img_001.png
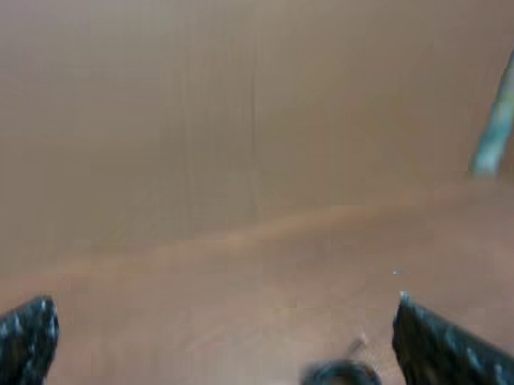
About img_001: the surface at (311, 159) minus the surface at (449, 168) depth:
-202 millimeters
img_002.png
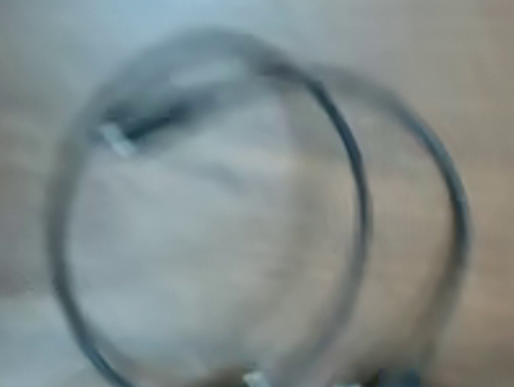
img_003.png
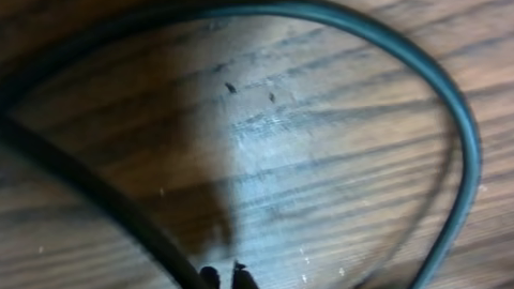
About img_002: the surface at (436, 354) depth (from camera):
343 millimeters
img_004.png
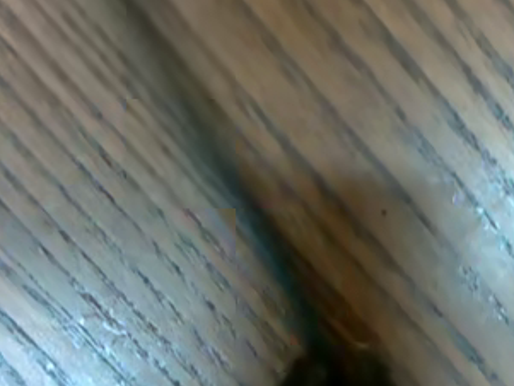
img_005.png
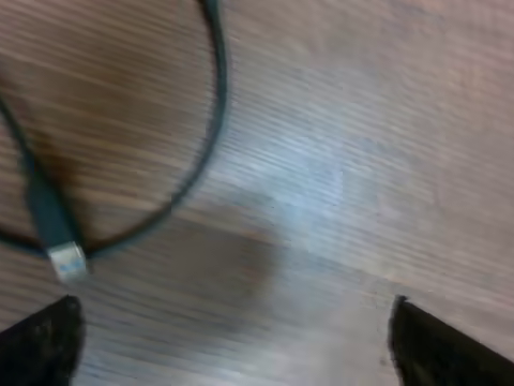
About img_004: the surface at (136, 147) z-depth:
95 millimeters
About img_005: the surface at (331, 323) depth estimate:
163 millimeters
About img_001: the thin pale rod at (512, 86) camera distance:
943 millimeters
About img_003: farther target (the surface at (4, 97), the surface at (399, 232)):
The surface at (399, 232)
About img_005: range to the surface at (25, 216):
134 millimeters
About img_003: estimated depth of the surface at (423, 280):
121 millimeters
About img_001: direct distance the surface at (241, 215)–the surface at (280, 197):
100 millimeters
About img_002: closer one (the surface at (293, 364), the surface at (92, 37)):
The surface at (92, 37)
